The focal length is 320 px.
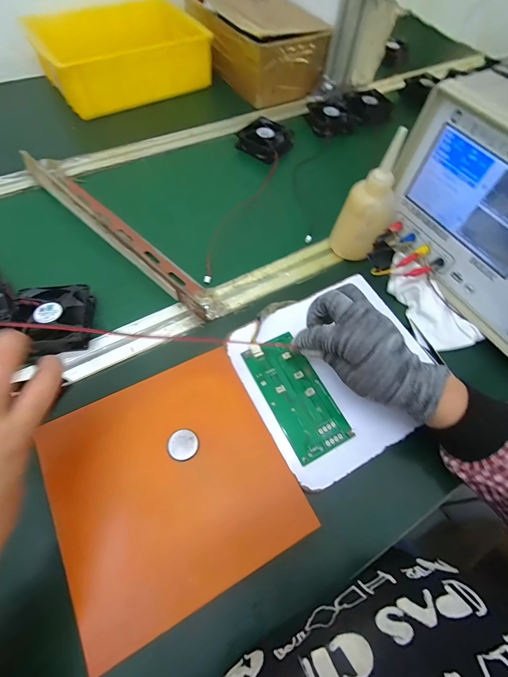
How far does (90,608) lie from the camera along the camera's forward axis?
242 millimetres

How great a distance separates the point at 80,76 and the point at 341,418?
0.68 m

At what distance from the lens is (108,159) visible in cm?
53.5

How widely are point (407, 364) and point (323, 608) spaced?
20.6 centimetres

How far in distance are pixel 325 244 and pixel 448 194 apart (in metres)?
0.16

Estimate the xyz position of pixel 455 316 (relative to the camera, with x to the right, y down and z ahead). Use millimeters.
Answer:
(259, -29, 407)

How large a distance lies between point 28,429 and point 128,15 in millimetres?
817

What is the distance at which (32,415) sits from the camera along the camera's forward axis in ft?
0.68

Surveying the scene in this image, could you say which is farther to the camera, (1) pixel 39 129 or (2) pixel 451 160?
(1) pixel 39 129

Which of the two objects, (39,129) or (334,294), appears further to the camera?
(39,129)

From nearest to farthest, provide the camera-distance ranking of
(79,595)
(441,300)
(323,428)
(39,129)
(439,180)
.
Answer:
(79,595) → (323,428) → (439,180) → (441,300) → (39,129)

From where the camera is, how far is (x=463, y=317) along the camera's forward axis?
405 mm

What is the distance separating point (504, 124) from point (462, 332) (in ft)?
0.72

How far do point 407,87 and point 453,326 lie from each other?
24.64 inches

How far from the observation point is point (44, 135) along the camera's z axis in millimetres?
554

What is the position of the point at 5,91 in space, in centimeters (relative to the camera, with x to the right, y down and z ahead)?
(-40.4, -40.0, 51.5)

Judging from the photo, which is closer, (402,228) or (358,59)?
(402,228)

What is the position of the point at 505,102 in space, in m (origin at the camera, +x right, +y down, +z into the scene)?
(0.240, -0.226, 0.304)

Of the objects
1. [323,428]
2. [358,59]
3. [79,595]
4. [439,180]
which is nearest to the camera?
[79,595]

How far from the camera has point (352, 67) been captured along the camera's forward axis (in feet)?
2.03

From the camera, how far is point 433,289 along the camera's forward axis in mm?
408

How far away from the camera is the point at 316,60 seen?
2.039 feet

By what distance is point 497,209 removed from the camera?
33.2cm
